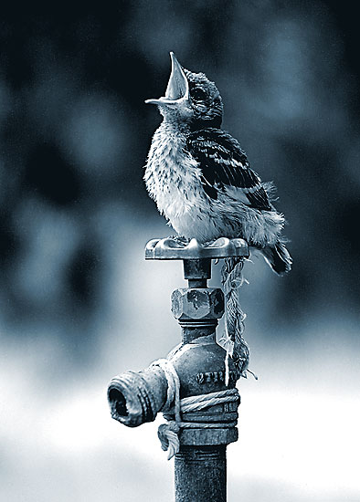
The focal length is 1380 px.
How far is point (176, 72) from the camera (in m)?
0.75
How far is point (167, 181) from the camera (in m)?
0.76
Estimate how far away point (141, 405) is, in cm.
73.1
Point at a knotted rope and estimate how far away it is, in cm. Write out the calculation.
Pixel: (234, 318)
Opposite edges: (227, 383), (231, 258)
Apparent span = √((231 - 227)² + (383 - 258)²) = 125 px
Real span ≈ 7.1 cm
Distance = focal length × real span / apparent span = 1380 × 7.1 / 125 = 78.4 cm
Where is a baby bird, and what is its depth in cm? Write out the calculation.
Pixel: (208, 172)
Opposite edges: (170, 53), (276, 272)
Apparent span = √((276 - 170)² + (272 - 53)²) = 243 px
Real span ≈ 13.4 cm
Distance = focal length × real span / apparent span = 1380 × 13.4 / 243 = 76.1 cm
